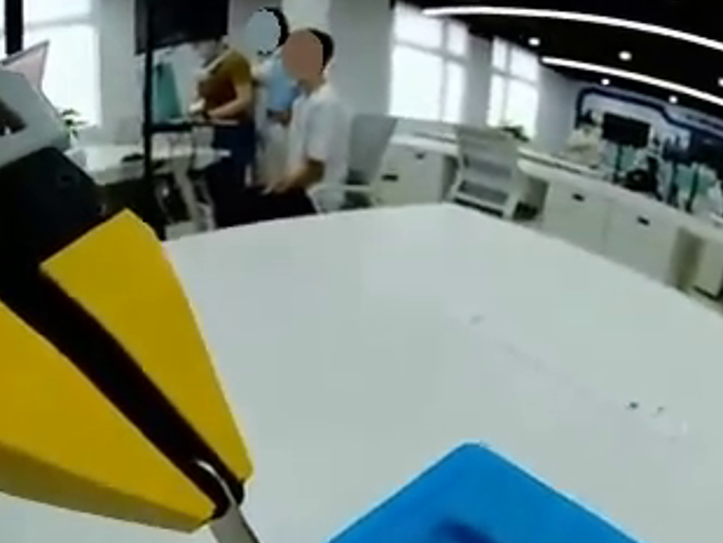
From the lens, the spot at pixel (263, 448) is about 31.1 centimetres away.
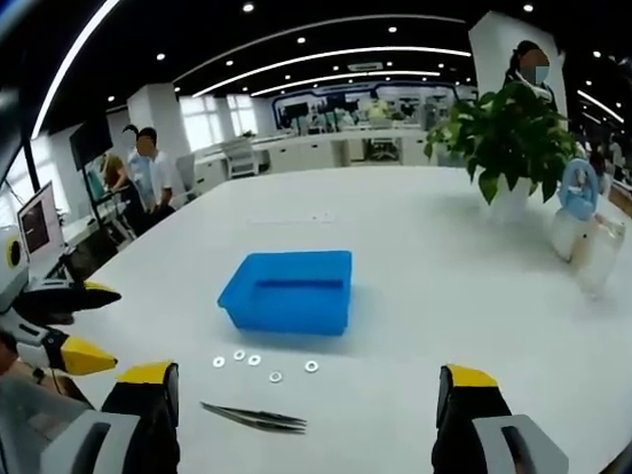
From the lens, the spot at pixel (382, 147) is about 423.1 centimetres away.
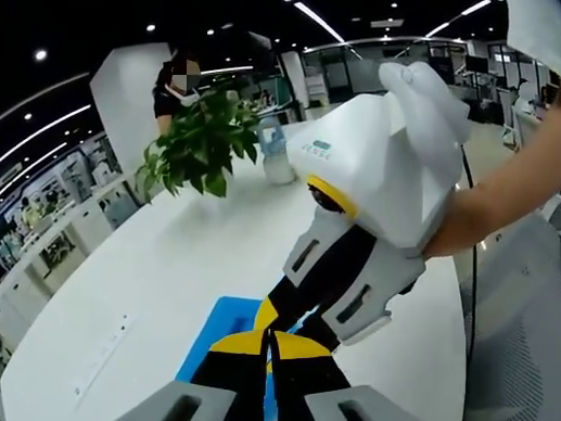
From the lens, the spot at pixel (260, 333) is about 10.5 centimetres away.
